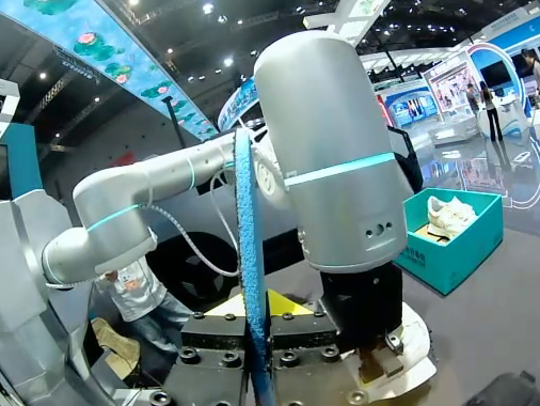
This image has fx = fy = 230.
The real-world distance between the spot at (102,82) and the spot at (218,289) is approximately 18.4 ft.
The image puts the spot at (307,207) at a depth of 0.5 ft.
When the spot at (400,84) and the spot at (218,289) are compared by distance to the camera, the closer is the spot at (218,289).
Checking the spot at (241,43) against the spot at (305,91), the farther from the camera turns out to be the spot at (241,43).
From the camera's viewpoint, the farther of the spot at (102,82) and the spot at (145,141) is the spot at (145,141).
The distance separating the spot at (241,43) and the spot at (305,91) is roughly 20.8 ft.
